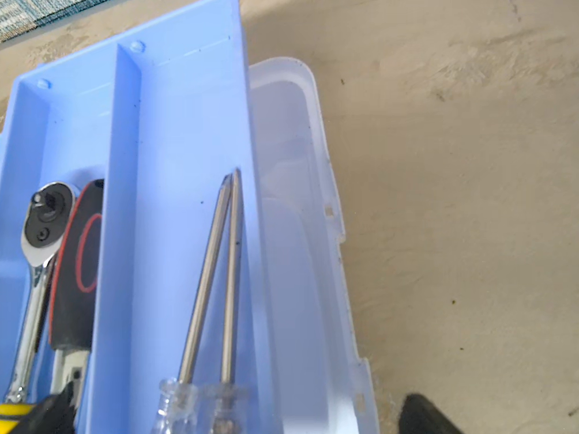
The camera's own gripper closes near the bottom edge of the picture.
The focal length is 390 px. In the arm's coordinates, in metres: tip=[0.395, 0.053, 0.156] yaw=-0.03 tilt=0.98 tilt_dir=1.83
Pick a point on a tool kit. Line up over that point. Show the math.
Tool kit: pixel (107, 359)
Where the gripper would land: (256, 420)
Gap right in the picture ≈ -0.054 m
Gap up in the picture ≈ 0.018 m
Picture right, in the arm's axes = (cos(yaw), sin(yaw)) = (cos(-0.03), sin(-0.03)) = (1.000, -0.030)
Picture up, in the arm's axes = (-sin(yaw), cos(yaw)) = (0.030, 1.000)
Move = gap right * picture right + gap up * picture up = -0.054 * (1.000, -0.030) + 0.018 * (0.030, 1.000) = (-0.053, 0.020) m
Target = tip + move = (0.395, 0.053) + (-0.053, 0.020) = (0.342, 0.073) m
Length of the move = sqrt((-0.053)^2 + 0.020^2) = 0.057 m
Lined up already (within 0.02 m)? 0.057 >= 0.02, so no
